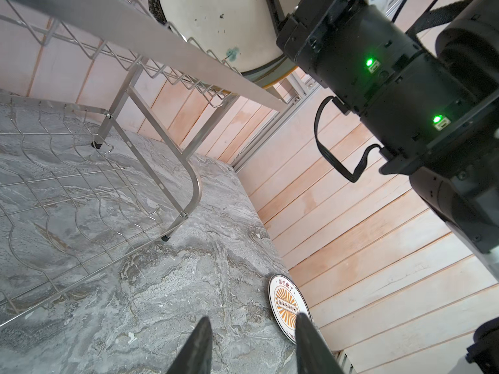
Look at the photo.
the dish rack near x=54, y=210 offset from gripper (L/R):
29.4 centimetres to the left
fingertips to the dish rack near x=54, y=210 along approach axis:
21.9 centimetres
